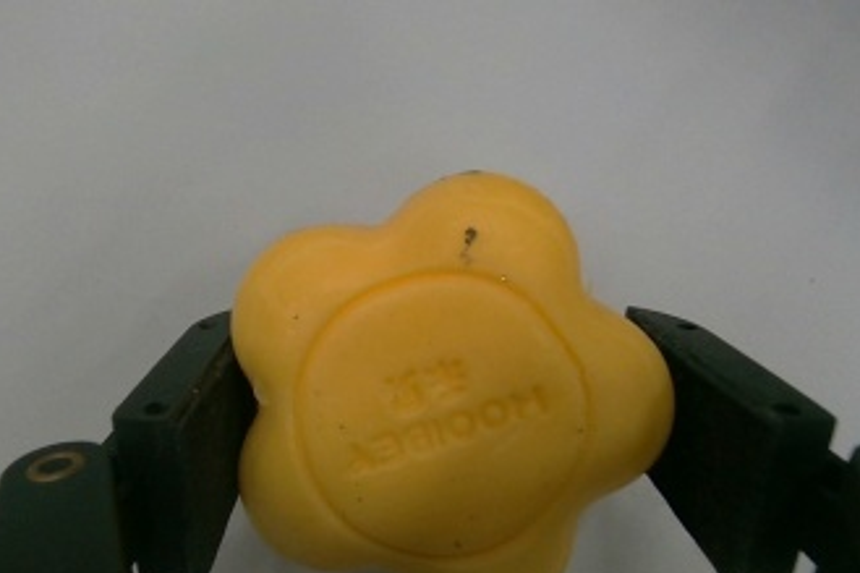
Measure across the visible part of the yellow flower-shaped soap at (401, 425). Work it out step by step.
Physical span ≈ 5.1 cm
Edges: (259, 527), (583, 296)
Span in the image = √((583 - 259)² + (527 - 296)²) = 398 px
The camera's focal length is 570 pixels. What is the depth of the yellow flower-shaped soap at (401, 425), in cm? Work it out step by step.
Depth = focal length · physical span / span in the image = 570 · 5.1 / 398 = 7.3 cm
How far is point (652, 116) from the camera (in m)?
0.141
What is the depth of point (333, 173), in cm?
13.6
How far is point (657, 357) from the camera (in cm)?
7.5
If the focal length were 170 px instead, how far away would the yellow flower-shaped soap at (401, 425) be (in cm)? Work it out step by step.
Depth = focal length · physical span / span in the image = 170 · 5.1 / 398 = 2.2 cm
